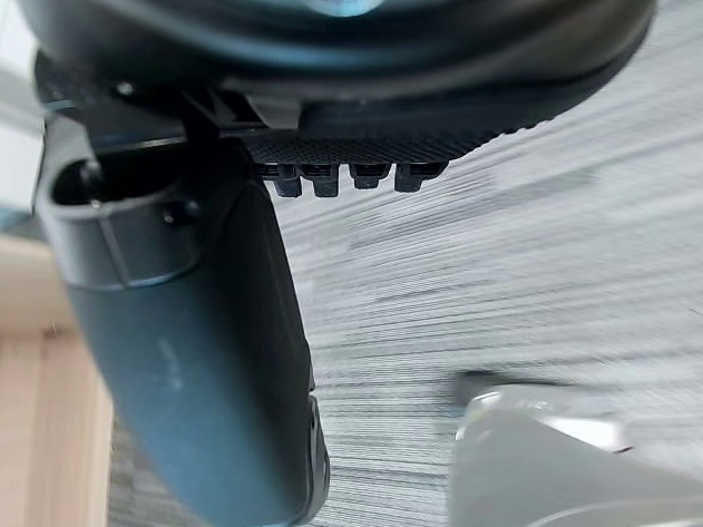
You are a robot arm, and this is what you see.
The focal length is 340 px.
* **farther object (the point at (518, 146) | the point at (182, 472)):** The point at (518, 146).
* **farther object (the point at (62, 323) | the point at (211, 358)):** The point at (62, 323).
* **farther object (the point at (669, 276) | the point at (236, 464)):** The point at (669, 276).
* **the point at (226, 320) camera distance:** 2.4 inches.
